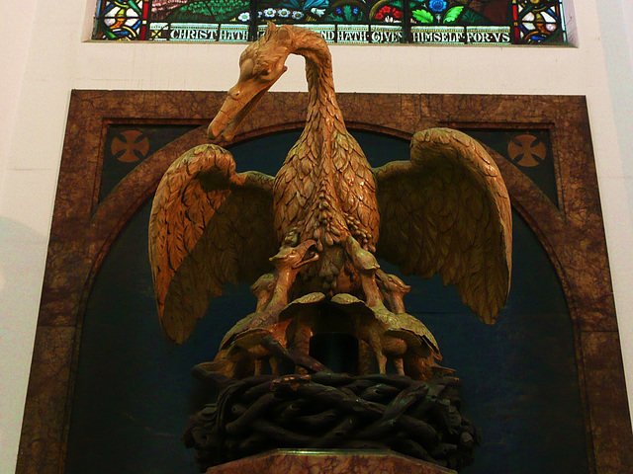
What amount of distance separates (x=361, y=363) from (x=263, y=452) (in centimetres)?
56

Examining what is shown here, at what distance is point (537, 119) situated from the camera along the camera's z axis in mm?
3715

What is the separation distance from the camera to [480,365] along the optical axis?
3.30 m

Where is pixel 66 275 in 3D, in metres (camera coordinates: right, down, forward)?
(-1.03, 0.16, 3.43)

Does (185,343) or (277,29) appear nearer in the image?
(277,29)

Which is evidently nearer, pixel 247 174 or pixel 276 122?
pixel 247 174

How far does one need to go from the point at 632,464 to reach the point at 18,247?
2576mm

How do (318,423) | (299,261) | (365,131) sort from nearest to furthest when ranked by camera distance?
(318,423) → (299,261) → (365,131)

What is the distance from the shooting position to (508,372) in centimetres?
329

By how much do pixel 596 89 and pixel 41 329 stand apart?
262 cm

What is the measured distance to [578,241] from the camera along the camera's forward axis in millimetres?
3477

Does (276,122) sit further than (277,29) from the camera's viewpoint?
Yes

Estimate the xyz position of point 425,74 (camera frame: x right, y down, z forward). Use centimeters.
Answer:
(50, -74, 380)

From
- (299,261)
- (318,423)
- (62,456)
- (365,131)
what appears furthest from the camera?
(365,131)

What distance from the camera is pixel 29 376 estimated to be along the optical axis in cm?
325

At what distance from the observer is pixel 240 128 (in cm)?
369

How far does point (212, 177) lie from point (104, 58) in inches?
51.3

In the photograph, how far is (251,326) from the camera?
250 cm

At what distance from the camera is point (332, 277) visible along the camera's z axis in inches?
105

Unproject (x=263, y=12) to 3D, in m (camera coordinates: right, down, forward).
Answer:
(-0.26, -1.11, 4.09)

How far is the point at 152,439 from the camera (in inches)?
126

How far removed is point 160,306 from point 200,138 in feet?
3.63

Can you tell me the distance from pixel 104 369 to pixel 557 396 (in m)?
1.78
